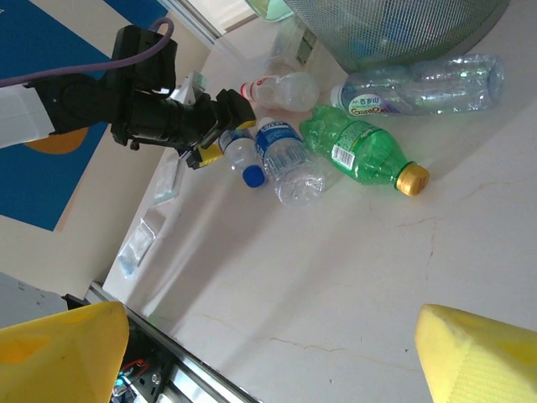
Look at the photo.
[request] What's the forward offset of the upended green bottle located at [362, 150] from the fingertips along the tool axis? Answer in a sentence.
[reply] Projected onto the approach axis, the distance from the fingertips to the upended green bottle located at [362, 150] comes to 25.7 centimeters.
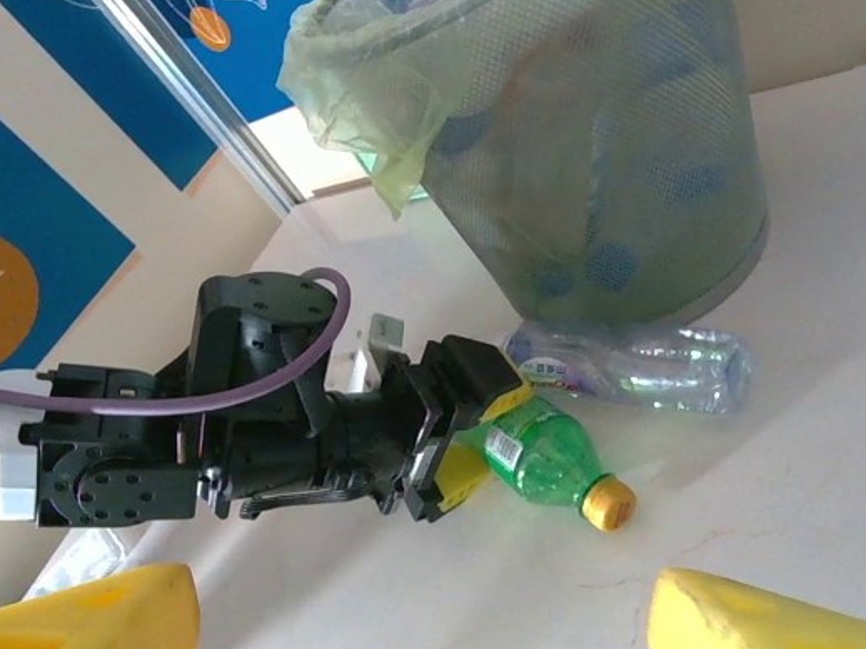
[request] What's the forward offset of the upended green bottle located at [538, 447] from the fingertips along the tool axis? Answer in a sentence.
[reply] Projected onto the approach axis, the distance from the fingertips to the upended green bottle located at [538, 447] comes to 27.3 centimeters.
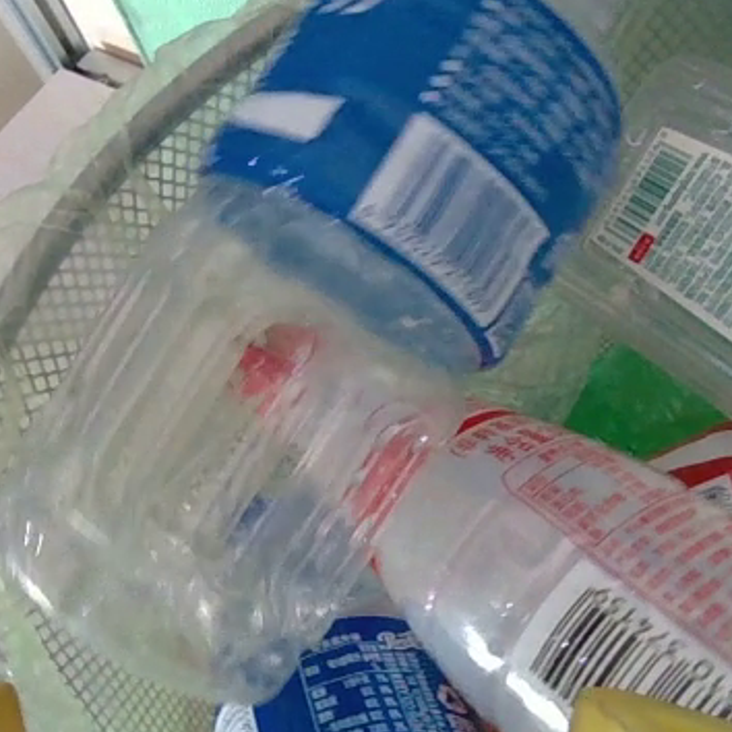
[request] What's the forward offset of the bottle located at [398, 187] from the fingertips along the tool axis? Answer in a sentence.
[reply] Projected onto the approach axis, the distance from the fingertips to the bottle located at [398, 187] comes to 5.4 centimeters.
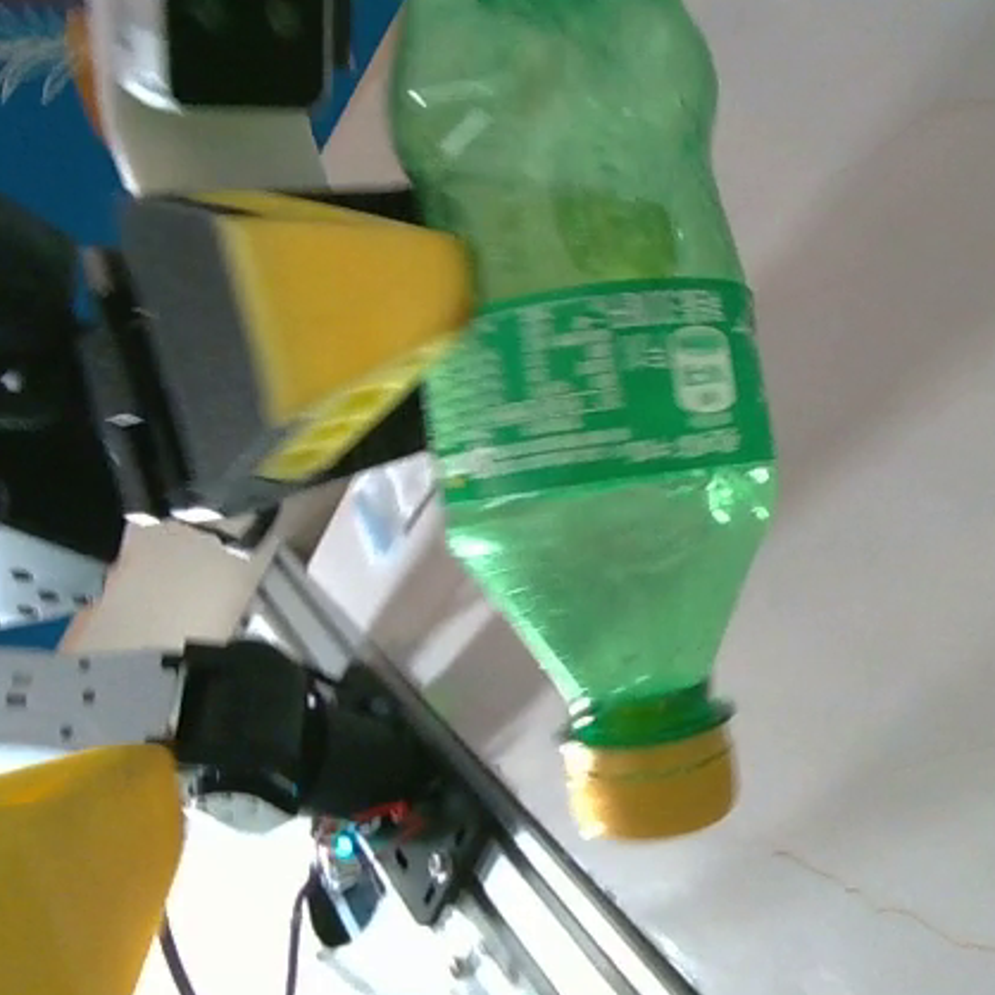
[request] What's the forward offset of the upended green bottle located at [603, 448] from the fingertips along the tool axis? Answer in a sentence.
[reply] Projected onto the approach axis, the distance from the fingertips to the upended green bottle located at [603, 448] comes to 6.5 centimeters.
